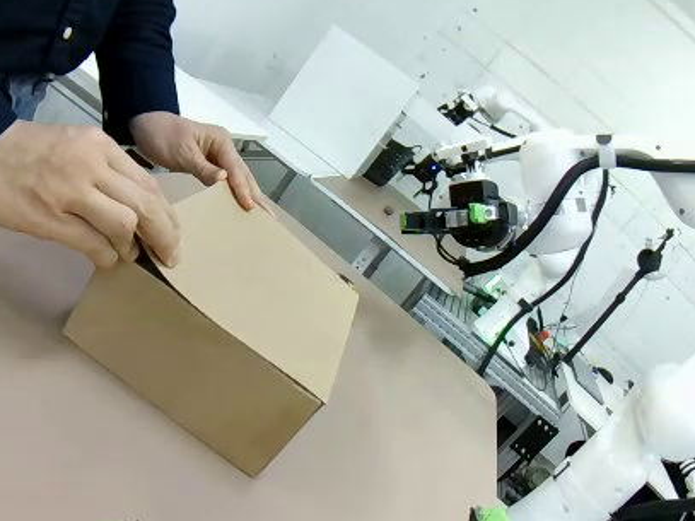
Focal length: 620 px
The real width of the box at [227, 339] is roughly 0.154 m.
